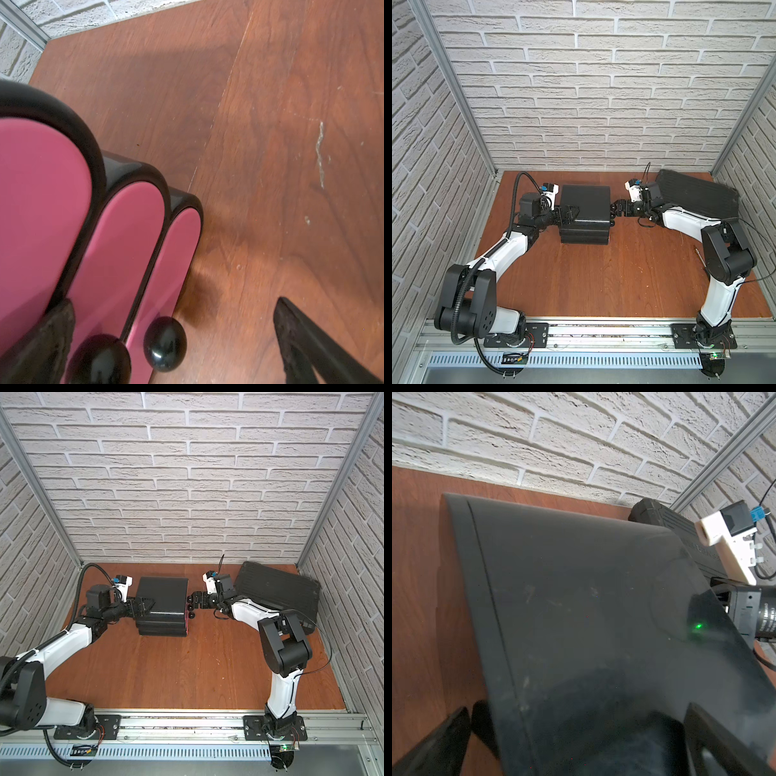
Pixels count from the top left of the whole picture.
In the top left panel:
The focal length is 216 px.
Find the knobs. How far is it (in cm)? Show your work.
Position in the image: (166, 344)
Opposite edges: (143, 345), (186, 343)
Apparent span = √((186 - 143)² + (345 - 343)²) = 43 px
Actual span ≈ 2.8 cm
Depth = focal length · actual span / apparent span = 216 · 2.8 / 43 = 14.1 cm
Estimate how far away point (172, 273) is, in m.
0.159
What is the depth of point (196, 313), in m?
0.177
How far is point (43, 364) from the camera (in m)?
0.071
